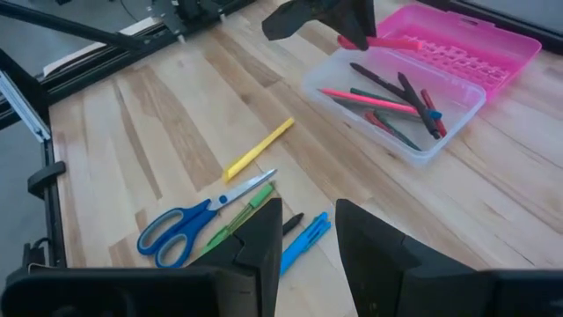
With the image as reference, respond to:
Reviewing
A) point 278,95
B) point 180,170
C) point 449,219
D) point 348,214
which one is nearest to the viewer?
point 348,214

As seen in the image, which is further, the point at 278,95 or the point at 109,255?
the point at 278,95

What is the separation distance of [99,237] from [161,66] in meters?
0.37

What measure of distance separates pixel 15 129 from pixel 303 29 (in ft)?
1.98

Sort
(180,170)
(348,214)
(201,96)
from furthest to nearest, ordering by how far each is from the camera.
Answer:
1. (201,96)
2. (180,170)
3. (348,214)

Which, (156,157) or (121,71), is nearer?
(156,157)

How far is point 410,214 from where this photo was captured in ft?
1.05

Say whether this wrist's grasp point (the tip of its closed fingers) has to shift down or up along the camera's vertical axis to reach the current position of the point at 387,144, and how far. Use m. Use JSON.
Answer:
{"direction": "up", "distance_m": 0.039}

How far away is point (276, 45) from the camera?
1.833ft

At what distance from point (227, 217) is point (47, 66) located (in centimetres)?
63.7

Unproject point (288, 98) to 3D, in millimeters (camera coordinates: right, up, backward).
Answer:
(10, 102, -467)

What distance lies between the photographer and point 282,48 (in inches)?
21.55

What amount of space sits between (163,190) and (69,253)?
141mm

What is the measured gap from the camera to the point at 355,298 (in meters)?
0.09

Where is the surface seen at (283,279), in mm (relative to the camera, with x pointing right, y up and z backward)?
(2, -127, -306)

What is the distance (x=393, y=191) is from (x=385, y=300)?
295 mm

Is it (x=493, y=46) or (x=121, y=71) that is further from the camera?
(x=121, y=71)

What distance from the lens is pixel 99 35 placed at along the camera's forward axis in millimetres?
560

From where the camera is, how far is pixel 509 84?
39.9 centimetres

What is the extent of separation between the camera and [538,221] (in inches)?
11.51

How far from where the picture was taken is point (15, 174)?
1.593 ft

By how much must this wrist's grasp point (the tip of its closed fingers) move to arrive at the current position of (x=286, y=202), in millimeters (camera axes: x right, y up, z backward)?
(-5, -33, -250)

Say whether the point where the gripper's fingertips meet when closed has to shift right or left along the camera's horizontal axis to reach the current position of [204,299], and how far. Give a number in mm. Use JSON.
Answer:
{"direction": "left", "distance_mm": 20}

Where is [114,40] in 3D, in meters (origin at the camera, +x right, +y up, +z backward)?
(-0.344, 0.248, -0.583)

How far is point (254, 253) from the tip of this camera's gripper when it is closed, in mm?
47

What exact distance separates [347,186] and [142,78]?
47.0 centimetres

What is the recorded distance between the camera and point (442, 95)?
0.40 m
